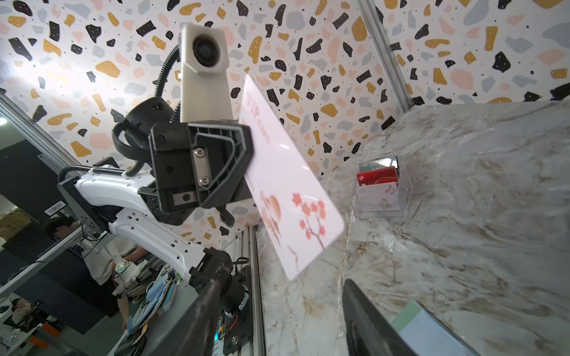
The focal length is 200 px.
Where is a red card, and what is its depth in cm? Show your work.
Location: (384, 174)
Edges: (357, 178), (396, 174)
Apparent span = √((396 − 357)² + (178 − 174)²) = 39 px
True span ≈ 8.2 cm
Distance from the camera = focal length × true span ÷ apparent span = 200 × 8.2 ÷ 39 = 42.1 cm
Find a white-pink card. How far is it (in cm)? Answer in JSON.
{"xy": [301, 218], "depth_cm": 8.9}
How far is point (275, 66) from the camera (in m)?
0.66
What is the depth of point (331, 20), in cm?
64.6
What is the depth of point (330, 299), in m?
0.36
